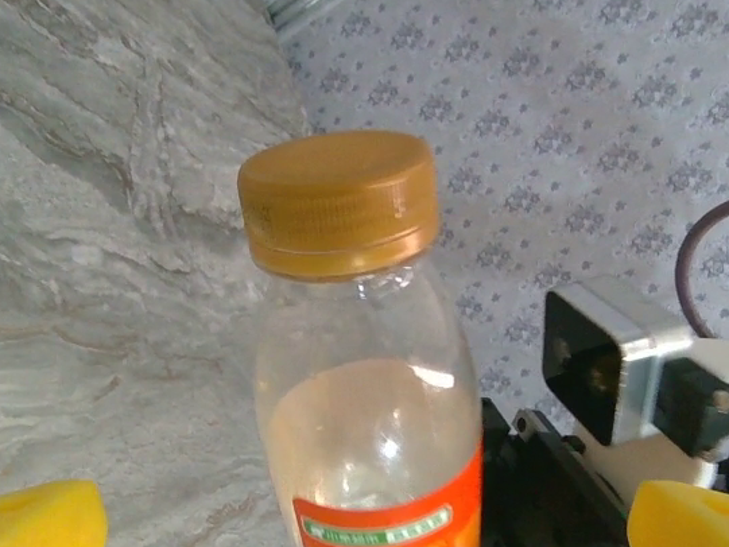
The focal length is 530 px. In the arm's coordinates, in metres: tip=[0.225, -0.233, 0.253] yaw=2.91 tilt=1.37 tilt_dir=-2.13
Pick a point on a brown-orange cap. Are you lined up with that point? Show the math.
Brown-orange cap: pixel (338, 204)
Going straight down, the gripper lands: left of the image
Gap right in the image ~ -0.034 m (measured in the arm's xy plane; from this camera angle, the point appears right of the landing spot)
Gap up in the image ~ 0.038 m
Image right, in the arm's axes = (cos(yaw), sin(yaw)) = (cos(2.91), sin(2.91)) = (-0.973, 0.230)
Image up, in the arm's axes = (-sin(yaw), cos(yaw)) = (-0.230, -0.973)
Move = gap right * image right + gap up * image up = -0.034 * (-0.973, 0.230) + 0.038 * (-0.230, -0.973) = (0.024, -0.045) m
Target = tip + move = (0.225, -0.233) + (0.024, -0.045) = (0.249, -0.278) m
Length of the move = sqrt(0.024**2 + (-0.045)**2) = 0.051 m
Lined up (within 0.02 m)? 0.051 >= 0.02, so no
